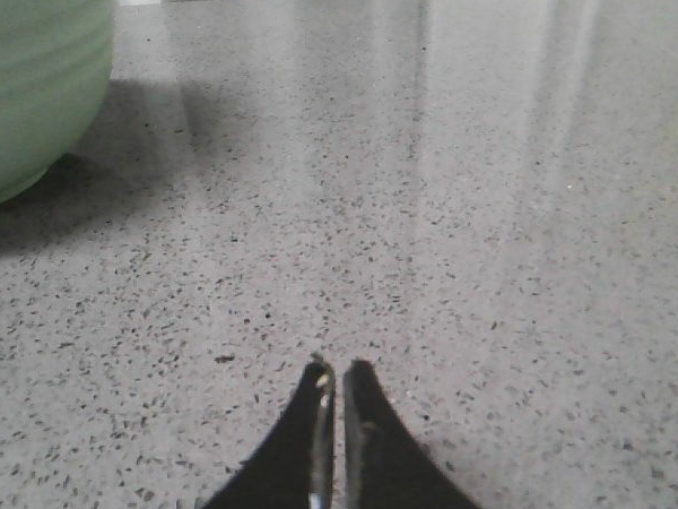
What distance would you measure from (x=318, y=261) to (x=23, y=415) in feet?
0.356

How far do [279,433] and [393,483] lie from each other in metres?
0.021

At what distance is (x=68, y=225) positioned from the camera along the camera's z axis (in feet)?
0.791

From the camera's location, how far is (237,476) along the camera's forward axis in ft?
0.247

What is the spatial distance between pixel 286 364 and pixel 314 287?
1.48 inches

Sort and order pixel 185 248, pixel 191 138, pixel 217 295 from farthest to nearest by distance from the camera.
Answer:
1. pixel 191 138
2. pixel 185 248
3. pixel 217 295

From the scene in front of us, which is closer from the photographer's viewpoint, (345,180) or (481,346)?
(481,346)

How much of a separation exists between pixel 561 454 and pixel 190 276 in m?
0.138

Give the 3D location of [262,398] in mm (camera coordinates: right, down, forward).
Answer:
(-23, 43, 164)

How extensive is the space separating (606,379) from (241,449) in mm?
108

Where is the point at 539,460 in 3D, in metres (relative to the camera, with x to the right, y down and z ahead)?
(0.052, 0.054, 0.146)

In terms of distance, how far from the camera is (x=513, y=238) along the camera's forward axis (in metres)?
0.223

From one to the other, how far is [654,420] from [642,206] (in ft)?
0.376

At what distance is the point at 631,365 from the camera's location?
0.557 ft

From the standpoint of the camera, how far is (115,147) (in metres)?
0.302

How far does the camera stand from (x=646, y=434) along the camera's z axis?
0.151 meters

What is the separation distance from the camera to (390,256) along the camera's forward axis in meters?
0.217

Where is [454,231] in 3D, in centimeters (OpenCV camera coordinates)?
(4.8, -1.0, 22.9)

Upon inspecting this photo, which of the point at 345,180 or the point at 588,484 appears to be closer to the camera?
the point at 588,484

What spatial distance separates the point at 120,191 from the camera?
0.263 metres

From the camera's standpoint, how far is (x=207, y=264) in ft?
0.710

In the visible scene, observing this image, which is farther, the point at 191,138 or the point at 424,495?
the point at 191,138

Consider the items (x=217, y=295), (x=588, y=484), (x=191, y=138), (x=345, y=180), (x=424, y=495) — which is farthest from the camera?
(x=191, y=138)
